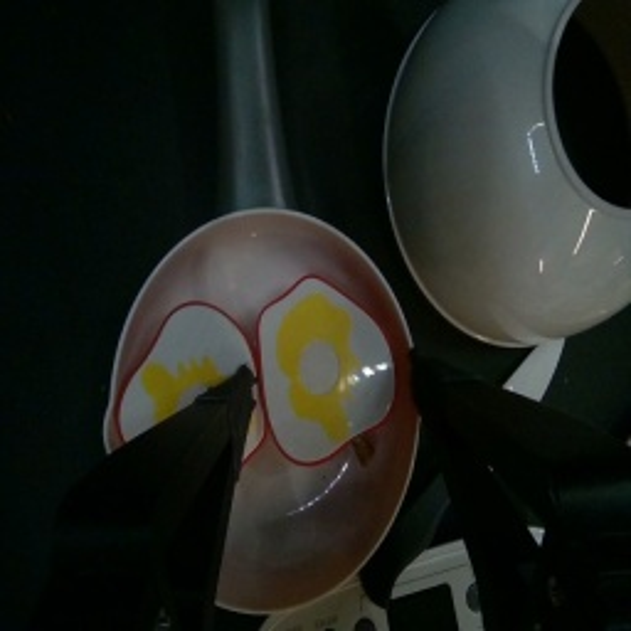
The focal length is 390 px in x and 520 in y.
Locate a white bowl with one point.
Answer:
(506, 176)

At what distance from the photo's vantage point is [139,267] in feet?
0.545

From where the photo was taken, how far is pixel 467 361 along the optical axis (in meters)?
0.172

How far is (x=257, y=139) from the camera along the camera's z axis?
0.164 metres

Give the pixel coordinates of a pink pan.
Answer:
(272, 506)

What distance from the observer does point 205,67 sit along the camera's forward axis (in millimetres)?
167
